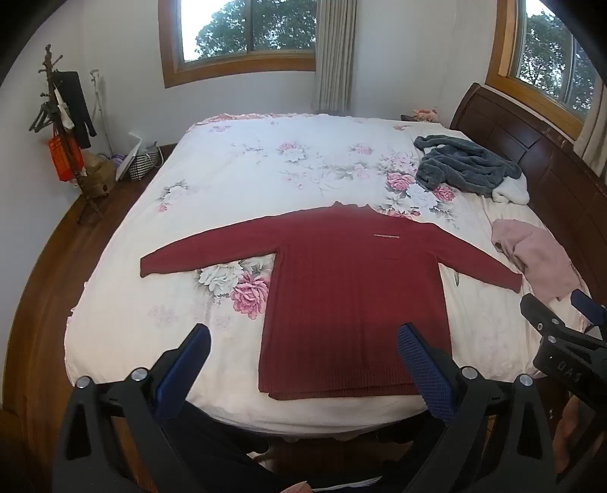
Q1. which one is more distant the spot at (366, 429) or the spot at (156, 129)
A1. spot at (156, 129)

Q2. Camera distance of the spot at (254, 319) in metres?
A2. 0.52

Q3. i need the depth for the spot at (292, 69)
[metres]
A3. 1.54

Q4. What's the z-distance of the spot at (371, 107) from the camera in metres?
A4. 1.76

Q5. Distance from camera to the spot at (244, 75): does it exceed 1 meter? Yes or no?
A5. yes

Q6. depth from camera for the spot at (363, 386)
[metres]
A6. 0.43

